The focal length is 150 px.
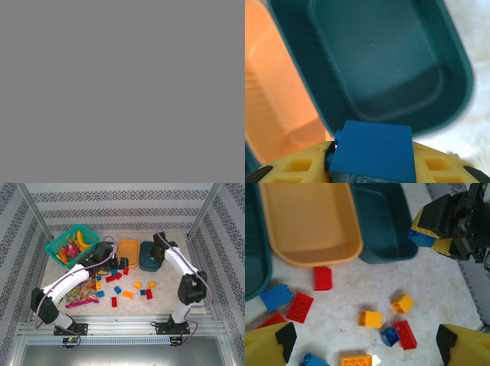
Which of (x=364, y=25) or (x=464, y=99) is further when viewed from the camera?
(x=364, y=25)

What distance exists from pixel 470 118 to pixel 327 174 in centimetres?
19.7

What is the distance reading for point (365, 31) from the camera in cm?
20.9

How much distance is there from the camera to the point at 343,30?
219 mm

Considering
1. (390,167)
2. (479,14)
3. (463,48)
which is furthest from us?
(479,14)

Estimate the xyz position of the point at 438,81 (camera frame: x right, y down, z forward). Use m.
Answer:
(0.090, -0.015, 0.190)

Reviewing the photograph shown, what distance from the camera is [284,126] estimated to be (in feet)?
0.97

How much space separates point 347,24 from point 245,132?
0.24 meters

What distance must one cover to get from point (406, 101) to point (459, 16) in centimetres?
11.9

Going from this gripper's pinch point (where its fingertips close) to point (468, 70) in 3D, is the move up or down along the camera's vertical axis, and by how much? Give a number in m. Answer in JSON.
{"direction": "up", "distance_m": 0.054}

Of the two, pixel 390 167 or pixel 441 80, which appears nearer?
pixel 390 167

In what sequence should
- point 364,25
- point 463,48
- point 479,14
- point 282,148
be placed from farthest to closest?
point 282,148 → point 364,25 → point 479,14 → point 463,48

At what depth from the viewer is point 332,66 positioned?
0.749 feet

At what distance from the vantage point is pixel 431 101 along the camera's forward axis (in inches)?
7.64

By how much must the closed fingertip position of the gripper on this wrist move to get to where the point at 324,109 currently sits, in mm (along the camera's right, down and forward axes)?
(-54, -15, 92)

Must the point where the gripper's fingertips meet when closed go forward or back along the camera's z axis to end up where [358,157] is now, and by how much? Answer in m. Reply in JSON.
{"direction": "back", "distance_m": 0.030}

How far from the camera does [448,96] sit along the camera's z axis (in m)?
0.17

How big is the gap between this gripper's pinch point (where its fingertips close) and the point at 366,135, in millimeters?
25

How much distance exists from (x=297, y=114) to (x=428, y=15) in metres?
0.26

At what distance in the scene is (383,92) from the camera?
8.54 inches

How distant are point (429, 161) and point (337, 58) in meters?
0.20

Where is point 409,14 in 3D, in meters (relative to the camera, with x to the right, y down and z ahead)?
(0.053, -0.099, 0.187)

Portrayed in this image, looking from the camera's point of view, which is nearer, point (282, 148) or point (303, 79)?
point (303, 79)

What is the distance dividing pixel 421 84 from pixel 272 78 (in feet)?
0.88

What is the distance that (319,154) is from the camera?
6.9cm

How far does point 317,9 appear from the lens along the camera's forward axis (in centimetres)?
22.4

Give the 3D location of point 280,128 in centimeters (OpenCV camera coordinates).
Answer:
(-17.0, 6.9, 29.2)
